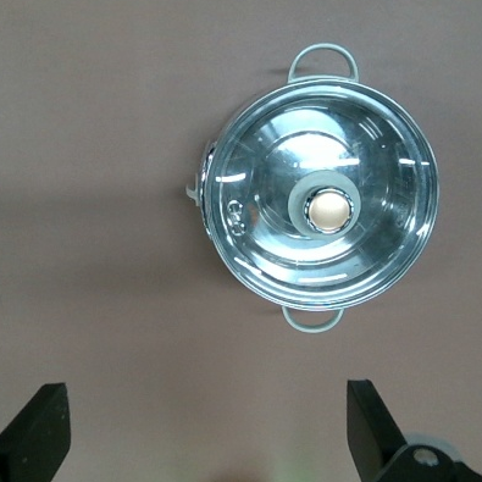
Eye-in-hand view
how far do I still have to push forward to be even with the pot at (322, 209)
Measure in cm. Just the number. 28.0
Test item: indicate whether the pot at (322, 209) is located left or right of the gripper. right
Self-check: in my camera frame, up or down to aim at the pot at (322, 209)? up
